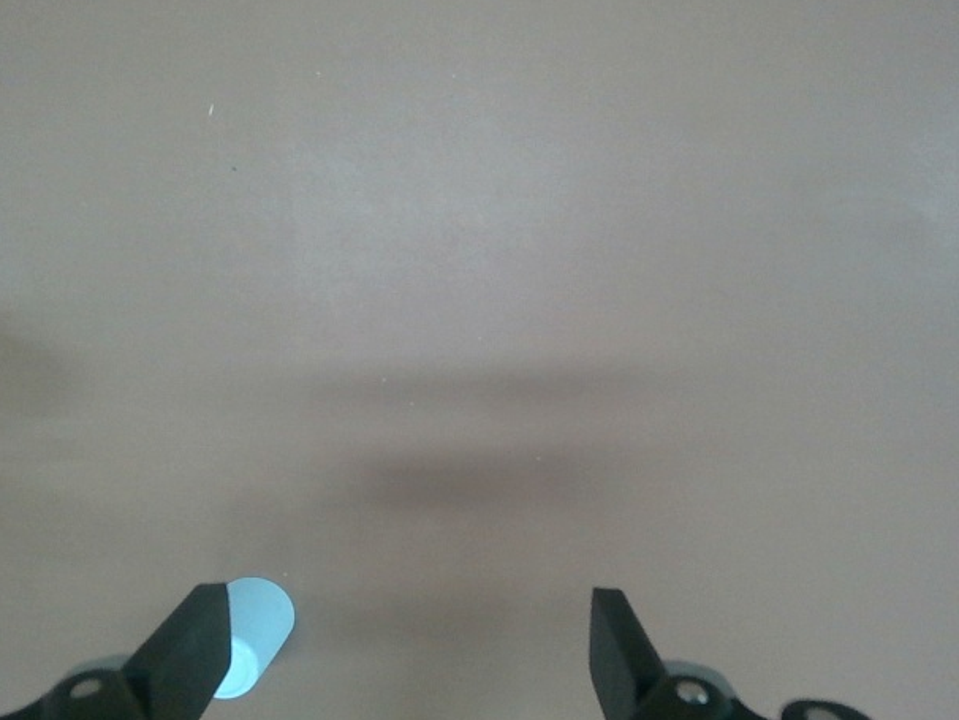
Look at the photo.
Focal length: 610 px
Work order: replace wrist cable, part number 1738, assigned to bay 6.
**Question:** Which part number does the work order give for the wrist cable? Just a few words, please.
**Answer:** Part number 1738

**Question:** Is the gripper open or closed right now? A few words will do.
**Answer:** It's open.

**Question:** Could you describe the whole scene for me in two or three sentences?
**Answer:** The camera looks at a plain, greyish-beige surface with soft reflections and a few tiny specks. Two black gripper fingers reach in from the bottom edge, set well apart. A light blue, cylinder-shaped object sits beside the left finger, partly hidden by it.

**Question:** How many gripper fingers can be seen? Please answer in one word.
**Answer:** Two

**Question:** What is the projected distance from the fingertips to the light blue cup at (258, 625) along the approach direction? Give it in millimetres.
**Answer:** Close to 333 millimeters.

